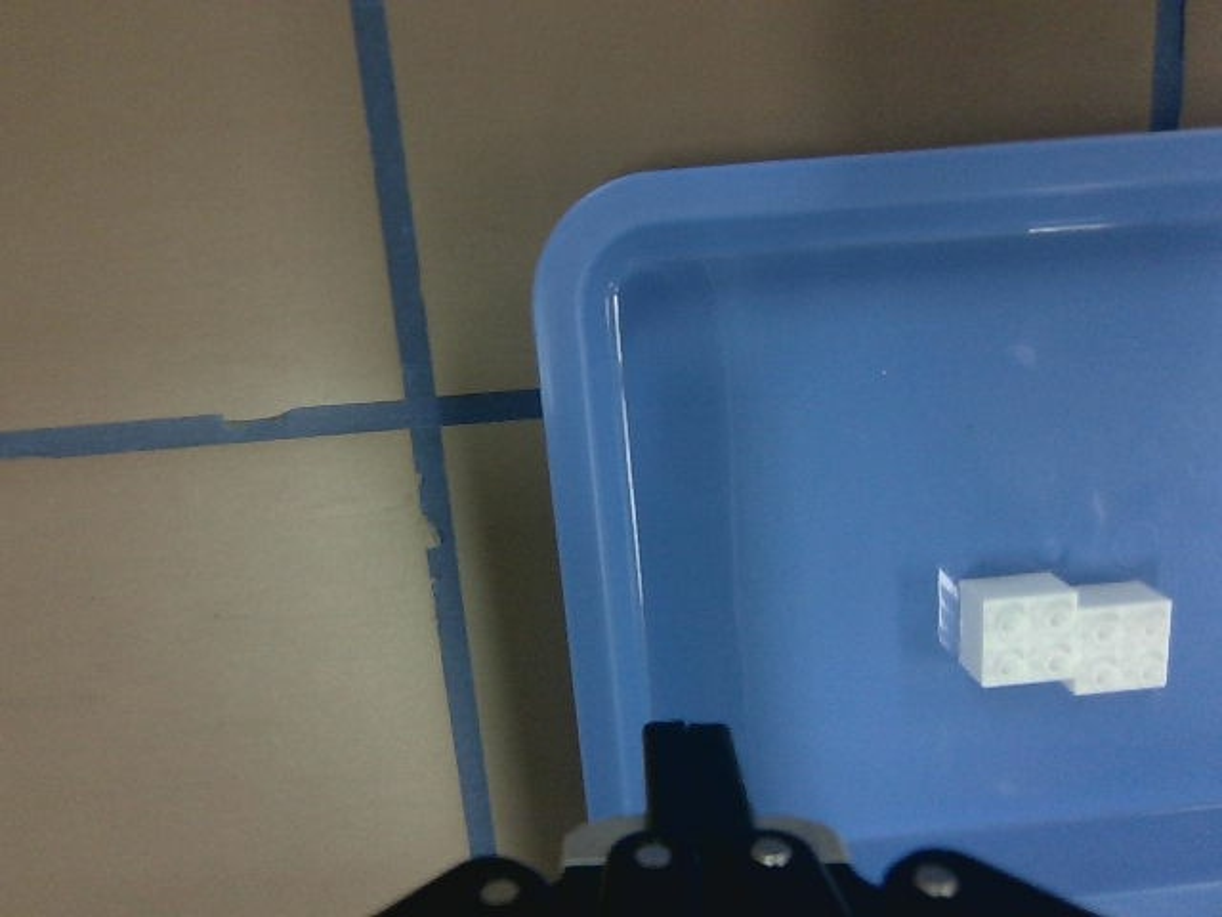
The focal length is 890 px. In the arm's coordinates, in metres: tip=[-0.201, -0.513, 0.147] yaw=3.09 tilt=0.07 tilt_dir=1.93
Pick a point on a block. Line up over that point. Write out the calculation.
Block: at (1016, 619)
Where the gripper would land: (642, 555)
Gap right in the image ≈ 0.121 m
Gap up in the image ≈ -0.020 m
Image right, in the arm's axes = (cos(yaw), sin(yaw)) = (cos(3.09), sin(3.09)) = (-0.999, 0.052)
Image up, in the arm's axes = (-sin(yaw), cos(yaw)) = (-0.052, -0.999)
Move = gap right × image right + gap up × image up = 0.121 × (-0.999, 0.052) + (-0.020) × (-0.052, -0.999) = (-0.120, 0.026) m
Target = tip + move = (-0.201, -0.513) + (-0.120, 0.026) = (-0.321, -0.487) m
Length of the move = √((-0.120)² + 0.026²) = 0.123 m
Lined up to begin with (within 0.02 m)? 0.123 ≥ 0.02, so no
